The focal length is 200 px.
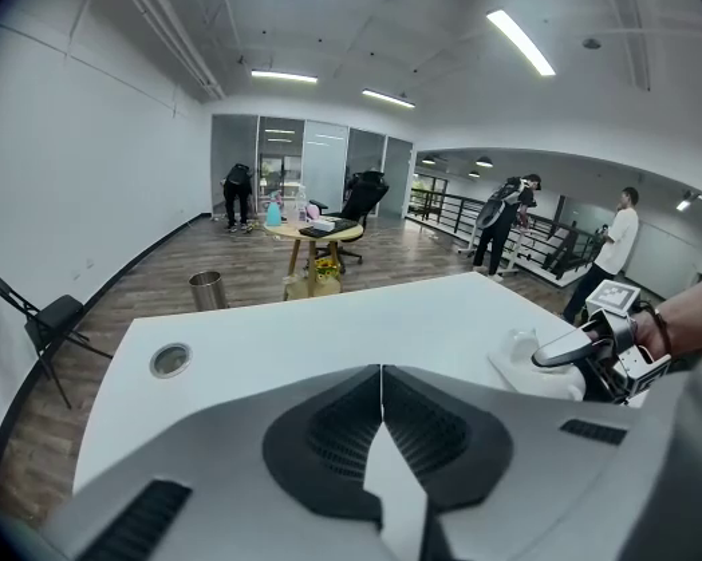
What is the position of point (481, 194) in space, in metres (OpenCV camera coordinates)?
(3.447, -2.299, 4.429)

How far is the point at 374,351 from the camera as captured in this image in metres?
0.317

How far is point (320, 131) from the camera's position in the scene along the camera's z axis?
169.43 inches

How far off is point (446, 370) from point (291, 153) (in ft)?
17.870

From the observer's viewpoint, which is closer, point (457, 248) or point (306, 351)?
point (306, 351)

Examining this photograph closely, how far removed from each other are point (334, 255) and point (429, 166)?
5.815 meters

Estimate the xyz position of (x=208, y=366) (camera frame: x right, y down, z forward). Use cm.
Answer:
(-20.7, 12.3, 25.7)

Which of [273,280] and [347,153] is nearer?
[273,280]

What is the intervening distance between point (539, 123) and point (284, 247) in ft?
15.413

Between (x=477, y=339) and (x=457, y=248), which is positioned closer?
(x=477, y=339)

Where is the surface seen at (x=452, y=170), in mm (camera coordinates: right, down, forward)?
(2885, -3224, 4933)

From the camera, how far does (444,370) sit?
28.2 centimetres

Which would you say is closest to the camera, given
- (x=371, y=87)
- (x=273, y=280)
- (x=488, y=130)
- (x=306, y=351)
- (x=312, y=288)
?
(x=306, y=351)

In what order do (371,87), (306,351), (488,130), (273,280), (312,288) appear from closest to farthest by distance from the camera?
(306,351) → (312,288) → (273,280) → (488,130) → (371,87)

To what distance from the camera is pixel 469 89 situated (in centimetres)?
277.0

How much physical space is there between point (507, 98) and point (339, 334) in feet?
15.875

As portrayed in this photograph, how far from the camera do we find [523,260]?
2.889 meters

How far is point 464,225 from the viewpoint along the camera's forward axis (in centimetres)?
442.8

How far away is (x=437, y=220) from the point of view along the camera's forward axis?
517.1 centimetres

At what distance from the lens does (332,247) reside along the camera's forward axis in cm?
135.5

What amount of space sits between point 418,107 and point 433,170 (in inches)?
75.92

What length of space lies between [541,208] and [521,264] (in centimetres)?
176.0

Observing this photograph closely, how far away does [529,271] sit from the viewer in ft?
8.908
